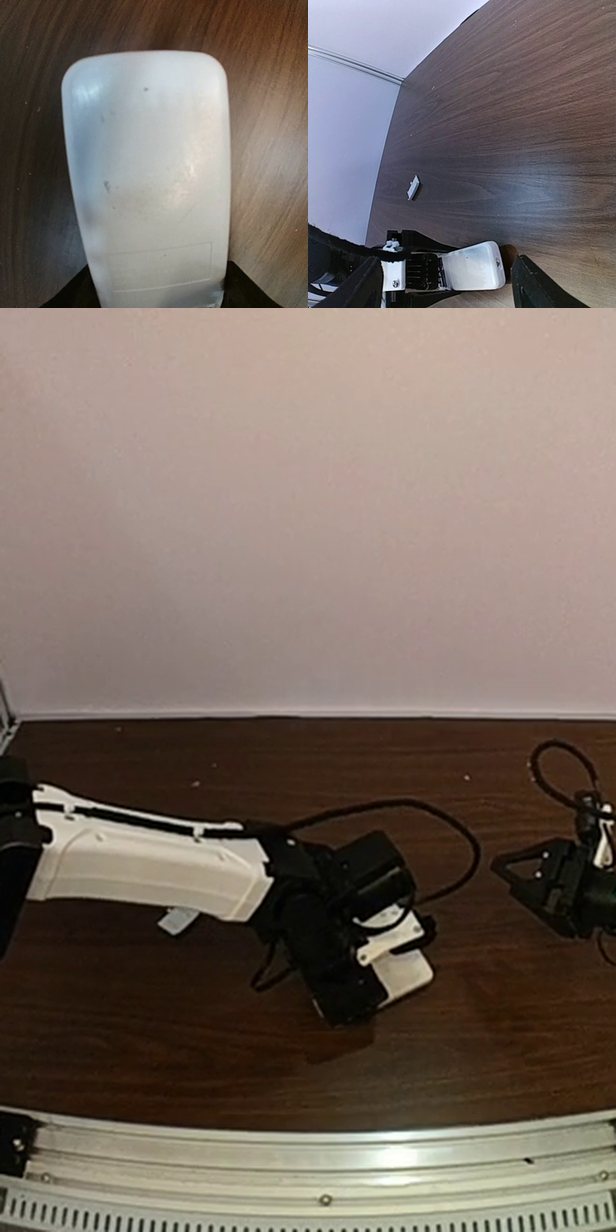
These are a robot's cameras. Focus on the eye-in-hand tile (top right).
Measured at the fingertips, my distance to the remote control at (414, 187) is 15 inches.
